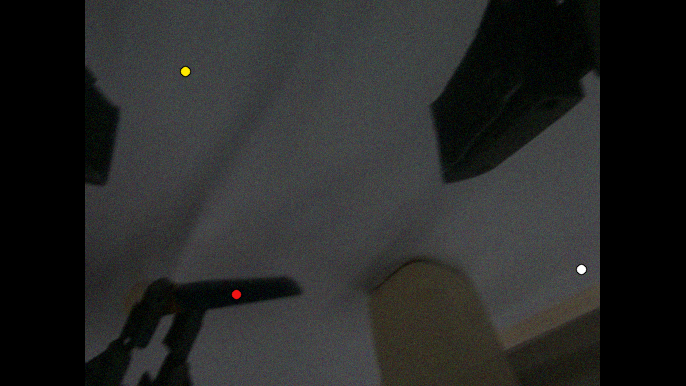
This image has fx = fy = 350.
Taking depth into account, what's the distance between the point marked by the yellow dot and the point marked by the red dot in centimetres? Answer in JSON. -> {"answer_cm": 12.4}
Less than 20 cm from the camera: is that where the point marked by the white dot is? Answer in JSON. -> {"answer": false}
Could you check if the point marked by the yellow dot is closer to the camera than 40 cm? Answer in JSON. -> {"answer": true}
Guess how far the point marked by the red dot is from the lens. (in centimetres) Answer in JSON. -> {"answer_cm": 17.8}
